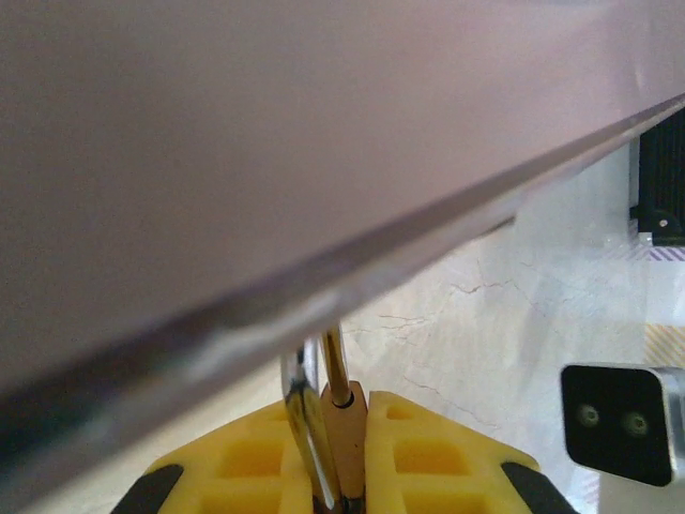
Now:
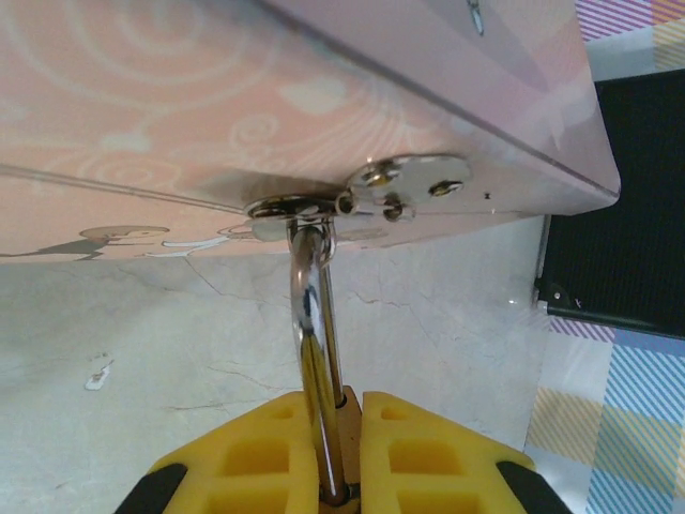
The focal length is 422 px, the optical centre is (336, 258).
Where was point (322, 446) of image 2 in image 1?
moved
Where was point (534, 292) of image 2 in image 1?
[632, 223]
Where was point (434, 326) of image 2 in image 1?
[539, 294]
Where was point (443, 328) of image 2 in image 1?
[549, 293]
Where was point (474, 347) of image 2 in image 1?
[581, 304]
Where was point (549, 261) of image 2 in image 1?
[647, 186]
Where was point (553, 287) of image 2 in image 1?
[657, 214]
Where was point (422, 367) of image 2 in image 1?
[534, 344]
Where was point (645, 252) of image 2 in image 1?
out of view
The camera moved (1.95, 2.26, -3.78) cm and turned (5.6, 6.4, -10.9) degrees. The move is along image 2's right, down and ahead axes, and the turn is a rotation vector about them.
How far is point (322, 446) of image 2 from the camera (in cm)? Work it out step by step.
In image 1: it moved, so can't triangulate
Depth by eye ~ 7.2 cm
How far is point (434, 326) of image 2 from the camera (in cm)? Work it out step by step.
In image 1: (539, 294)
Lens distortion: small
With the camera's turn undone = (539, 294) rotated by (-5.6, -6.4, 10.9) degrees = (473, 366)
Disparity in y = 366 - 326 = 40 px
Pixels from centre = 366 - 258 = 108 px
Depth = (focal length * move down - pixels from centre * move ahead) / disparity = (422 * 2.26 - 108 * (-3.78)) / 40 = (953.72 - (-408.24)) / 40 = 1361.96 / 40 = 34.0 cm
